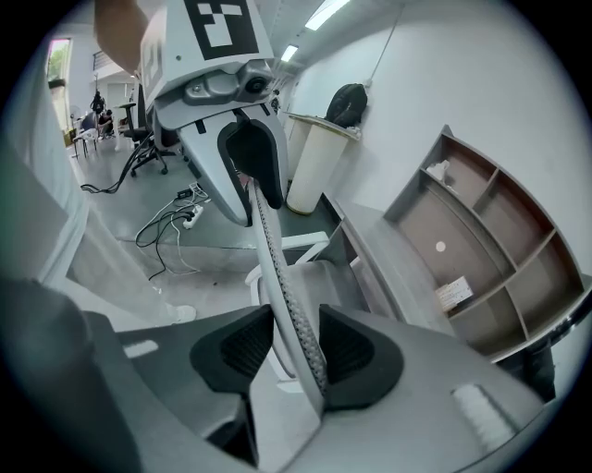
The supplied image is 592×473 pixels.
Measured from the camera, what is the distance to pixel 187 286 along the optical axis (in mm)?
768

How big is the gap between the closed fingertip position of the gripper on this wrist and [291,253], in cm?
84.8

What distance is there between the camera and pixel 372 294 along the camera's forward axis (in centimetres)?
81.3

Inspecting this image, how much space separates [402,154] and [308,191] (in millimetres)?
737

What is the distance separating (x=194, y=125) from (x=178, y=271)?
3.546 ft

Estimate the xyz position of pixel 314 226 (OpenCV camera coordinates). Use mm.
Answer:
(162, -83, 1207)

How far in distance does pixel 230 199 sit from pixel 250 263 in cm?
90.6

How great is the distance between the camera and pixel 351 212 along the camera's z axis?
621mm

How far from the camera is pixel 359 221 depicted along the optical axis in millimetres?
588

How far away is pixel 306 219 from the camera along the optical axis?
4.057 ft

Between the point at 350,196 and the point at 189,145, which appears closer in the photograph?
the point at 189,145

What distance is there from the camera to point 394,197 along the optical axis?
0.79m

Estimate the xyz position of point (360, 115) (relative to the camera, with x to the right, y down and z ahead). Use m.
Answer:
(0.569, -1.074, 0.949)

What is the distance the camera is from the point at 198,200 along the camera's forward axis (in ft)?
3.11

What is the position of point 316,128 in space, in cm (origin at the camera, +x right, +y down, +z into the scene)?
(14.0, -73.7, 81.3)

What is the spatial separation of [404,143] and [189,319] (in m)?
1.73

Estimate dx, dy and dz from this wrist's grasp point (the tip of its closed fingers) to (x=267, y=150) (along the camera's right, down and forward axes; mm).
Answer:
(-21, -137, 16)

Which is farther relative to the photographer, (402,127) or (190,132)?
(402,127)

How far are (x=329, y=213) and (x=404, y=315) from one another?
3.975 ft

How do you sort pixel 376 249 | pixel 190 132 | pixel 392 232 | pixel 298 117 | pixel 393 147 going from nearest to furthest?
1. pixel 190 132
2. pixel 376 249
3. pixel 392 232
4. pixel 393 147
5. pixel 298 117

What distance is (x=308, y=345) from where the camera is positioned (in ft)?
0.25

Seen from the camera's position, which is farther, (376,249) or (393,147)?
(393,147)

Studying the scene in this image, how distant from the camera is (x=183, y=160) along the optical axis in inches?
51.91

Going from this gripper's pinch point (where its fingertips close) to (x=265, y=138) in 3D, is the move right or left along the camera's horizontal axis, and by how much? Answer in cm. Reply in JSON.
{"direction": "left", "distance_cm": 2.2}

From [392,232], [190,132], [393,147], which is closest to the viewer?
[190,132]

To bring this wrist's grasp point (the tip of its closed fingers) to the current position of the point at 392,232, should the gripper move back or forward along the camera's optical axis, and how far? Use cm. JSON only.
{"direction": "forward", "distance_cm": 54.5}

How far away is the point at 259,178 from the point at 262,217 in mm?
53
